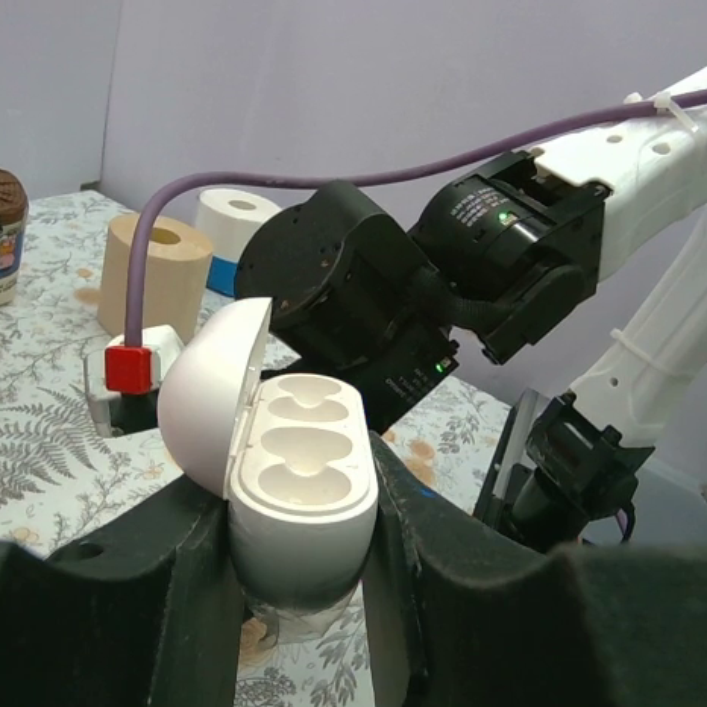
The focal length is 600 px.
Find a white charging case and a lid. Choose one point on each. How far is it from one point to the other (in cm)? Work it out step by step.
White charging case: at (276, 446), depth ≈ 10.3 cm
Lid: at (208, 387), depth ≈ 9.3 cm
Offset in the image plane ≈ 1.5 cm
Depth offset = 10.3 − 9.3 = 1.0 cm
Total distance = √(offset in the image plane² + depth offset²) = √(1.5² + 1.0²) = 1.8 cm
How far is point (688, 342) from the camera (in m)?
0.419
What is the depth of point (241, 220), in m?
0.723
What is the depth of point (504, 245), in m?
0.263
